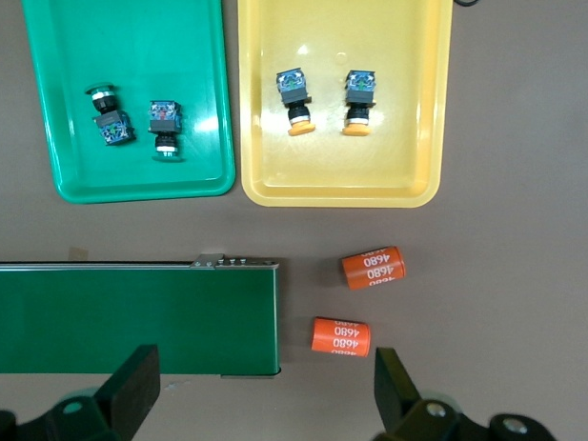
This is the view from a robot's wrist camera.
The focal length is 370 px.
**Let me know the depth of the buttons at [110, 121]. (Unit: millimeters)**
The buttons at [110, 121] appears at a camera distance of 486 mm.

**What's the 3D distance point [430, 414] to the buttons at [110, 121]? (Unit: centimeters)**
The distance separating point [430, 414] and the buttons at [110, 121] is roughly 51.2 cm.

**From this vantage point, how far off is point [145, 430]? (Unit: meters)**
Point [145, 430] has a depth from the camera of 0.599 m.

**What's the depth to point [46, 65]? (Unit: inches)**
Point [46, 65] sits 19.2 in from the camera.

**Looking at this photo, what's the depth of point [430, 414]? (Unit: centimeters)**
From where the picture was taken, point [430, 414] is about 10.1 cm away.

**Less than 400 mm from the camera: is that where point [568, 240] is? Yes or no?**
no

